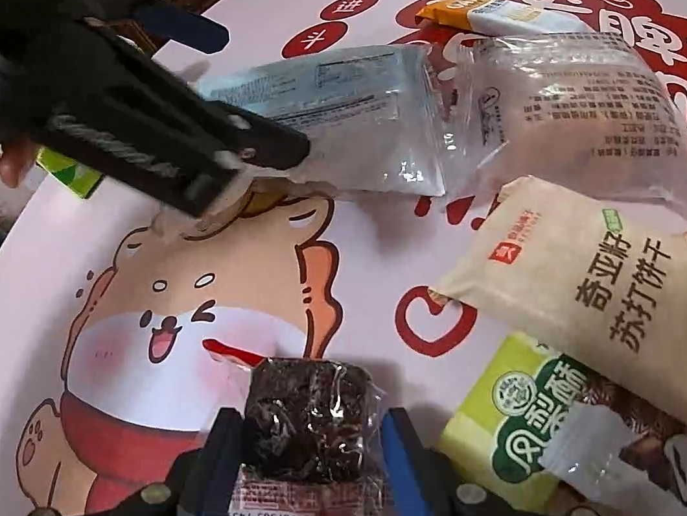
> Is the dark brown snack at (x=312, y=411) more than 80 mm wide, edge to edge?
No
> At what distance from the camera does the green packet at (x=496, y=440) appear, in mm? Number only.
100
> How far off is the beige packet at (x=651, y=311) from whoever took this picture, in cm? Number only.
8.0
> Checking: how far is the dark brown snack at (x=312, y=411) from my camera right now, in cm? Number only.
11.4
